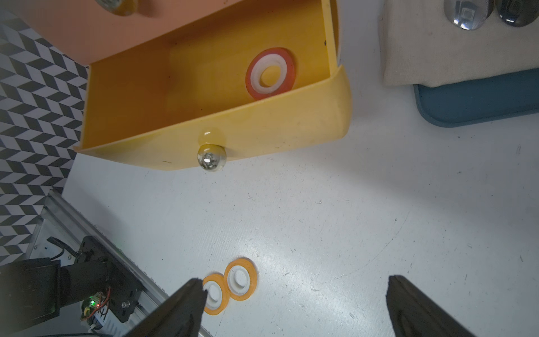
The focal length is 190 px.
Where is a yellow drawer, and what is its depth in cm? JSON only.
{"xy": [141, 83], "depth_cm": 21.6}
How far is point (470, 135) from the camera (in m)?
0.215
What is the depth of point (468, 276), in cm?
19.9
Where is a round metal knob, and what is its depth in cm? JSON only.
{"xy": [212, 153], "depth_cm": 15.1}
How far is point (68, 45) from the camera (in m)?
0.149
